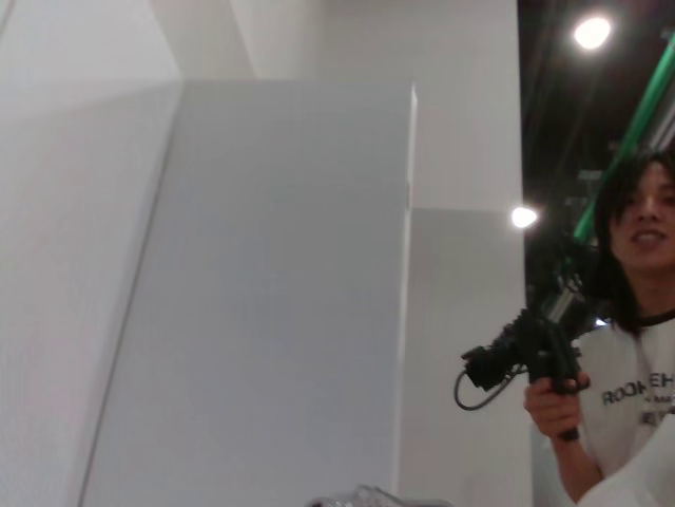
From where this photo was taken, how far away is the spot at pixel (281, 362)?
84.1 cm

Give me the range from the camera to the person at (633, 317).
110.2 cm

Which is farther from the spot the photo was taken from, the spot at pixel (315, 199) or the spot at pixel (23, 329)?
the spot at pixel (315, 199)

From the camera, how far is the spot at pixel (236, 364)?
84.7 cm

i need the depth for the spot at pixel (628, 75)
389.2 cm

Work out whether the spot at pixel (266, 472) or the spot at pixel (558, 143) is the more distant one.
the spot at pixel (558, 143)

